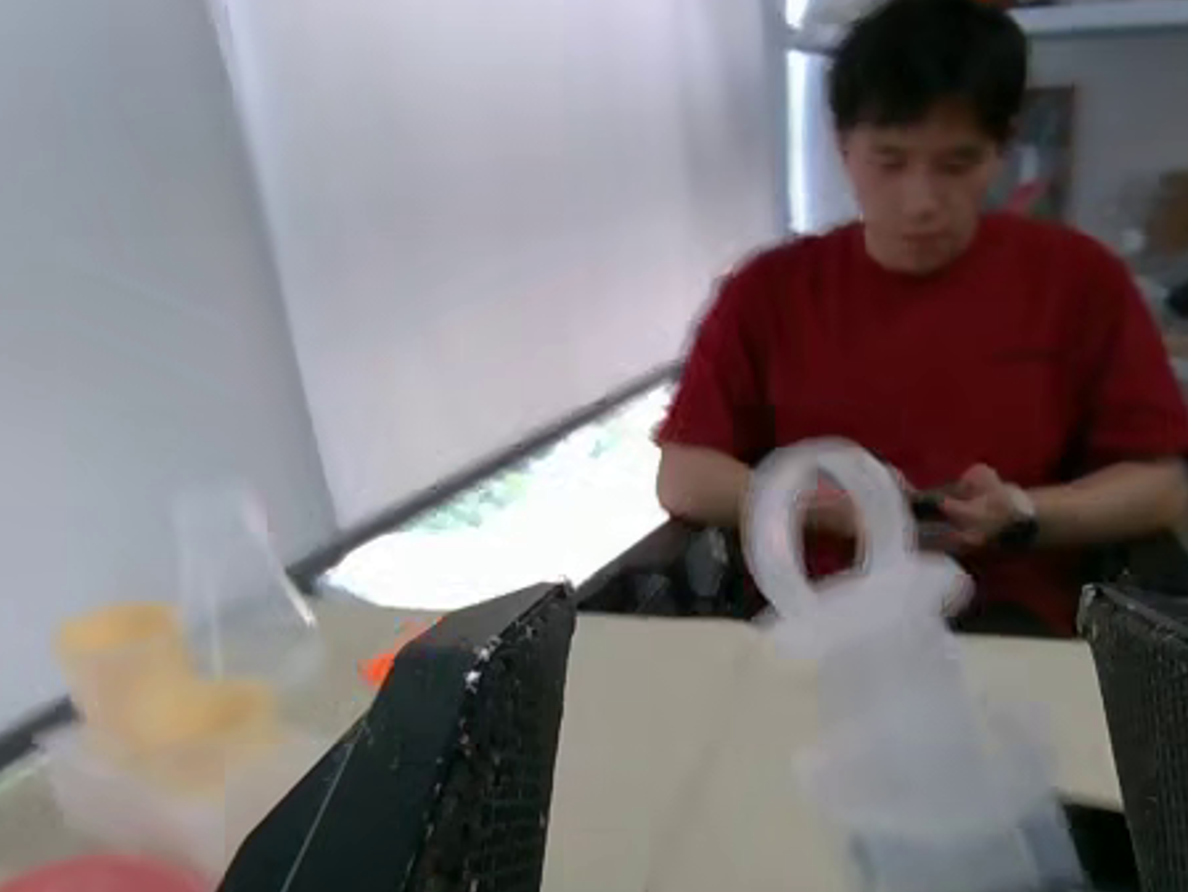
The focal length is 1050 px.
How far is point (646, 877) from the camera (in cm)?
47.5
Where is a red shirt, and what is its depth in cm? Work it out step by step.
Location: (1017, 361)
Opposite edges: (690, 357), (1163, 347)
Apparent size = sqrt((1163 - 690)**2 + (357 - 347)**2) = 473 px
True size ~ 44.9 cm
Depth = focal length * true size / apparent size = 1050 * 44.9 / 473 = 99.7 cm
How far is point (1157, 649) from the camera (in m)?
0.088
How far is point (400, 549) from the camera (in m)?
1.090
